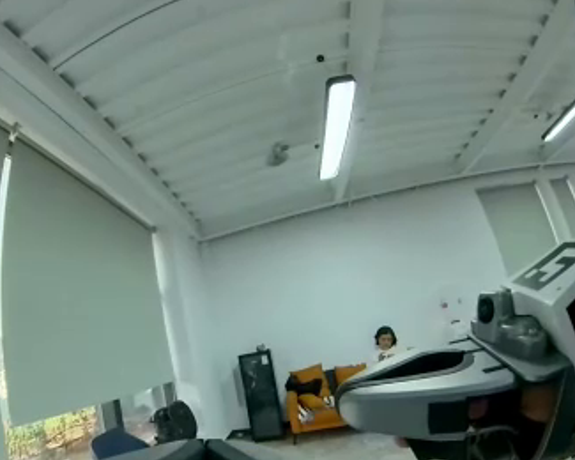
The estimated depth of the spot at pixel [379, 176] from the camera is 437.6cm.
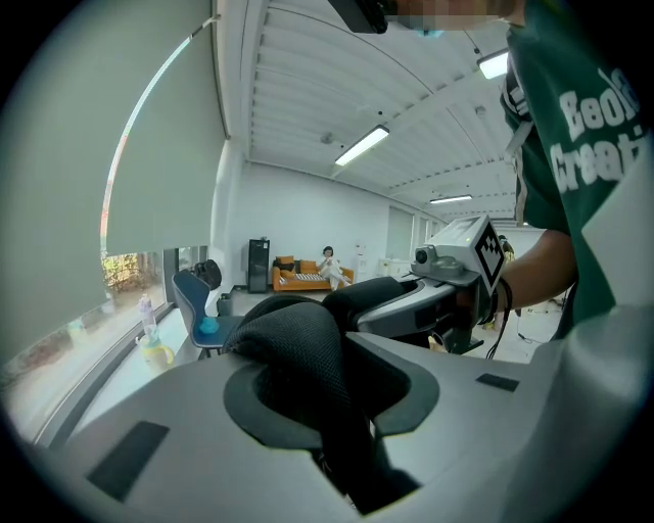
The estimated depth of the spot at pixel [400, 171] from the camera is 347.6cm.
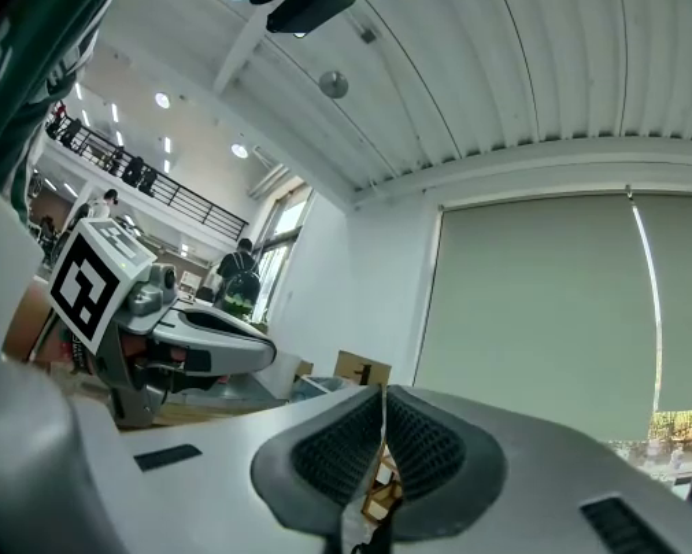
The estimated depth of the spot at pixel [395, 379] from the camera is 154.6cm.
